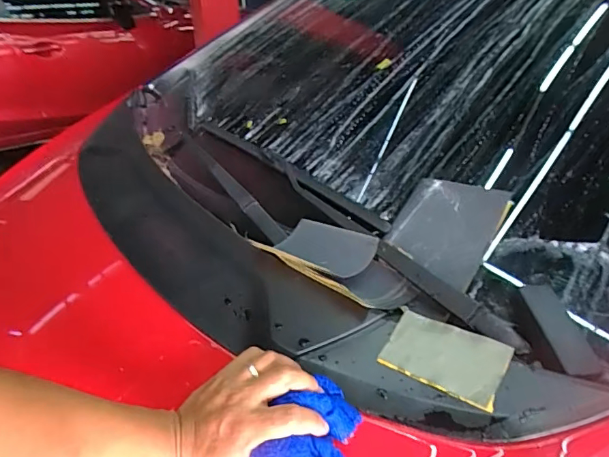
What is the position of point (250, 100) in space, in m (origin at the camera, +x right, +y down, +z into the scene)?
(-0.123, -0.293, 1.108)

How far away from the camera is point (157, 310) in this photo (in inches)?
23.66

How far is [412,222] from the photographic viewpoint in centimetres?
64.9

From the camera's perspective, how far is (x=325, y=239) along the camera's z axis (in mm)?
664

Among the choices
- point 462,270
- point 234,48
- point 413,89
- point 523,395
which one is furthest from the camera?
point 234,48

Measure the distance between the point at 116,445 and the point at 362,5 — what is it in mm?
1102

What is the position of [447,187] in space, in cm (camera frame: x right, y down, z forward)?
(20.2, -5.7, 65.9)

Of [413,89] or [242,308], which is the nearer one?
[242,308]

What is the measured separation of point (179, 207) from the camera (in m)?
0.803

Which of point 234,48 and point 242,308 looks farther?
point 234,48

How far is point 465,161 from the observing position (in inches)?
26.90

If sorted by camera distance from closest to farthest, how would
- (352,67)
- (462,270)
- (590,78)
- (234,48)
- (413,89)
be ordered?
(462,270) → (590,78) → (413,89) → (352,67) → (234,48)

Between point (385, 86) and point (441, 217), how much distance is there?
0.348 meters

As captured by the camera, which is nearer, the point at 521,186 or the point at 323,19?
the point at 521,186

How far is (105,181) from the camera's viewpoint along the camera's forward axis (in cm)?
95.7

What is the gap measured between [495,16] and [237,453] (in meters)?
0.881

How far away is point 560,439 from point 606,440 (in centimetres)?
3.6

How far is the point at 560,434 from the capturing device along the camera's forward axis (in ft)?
1.272

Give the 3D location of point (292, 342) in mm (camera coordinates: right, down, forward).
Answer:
(-13, 126, 511)

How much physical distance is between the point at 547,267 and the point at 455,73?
0.424 meters

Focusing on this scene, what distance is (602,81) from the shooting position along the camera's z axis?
0.683 metres

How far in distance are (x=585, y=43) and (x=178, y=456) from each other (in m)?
0.817

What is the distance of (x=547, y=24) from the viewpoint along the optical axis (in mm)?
824
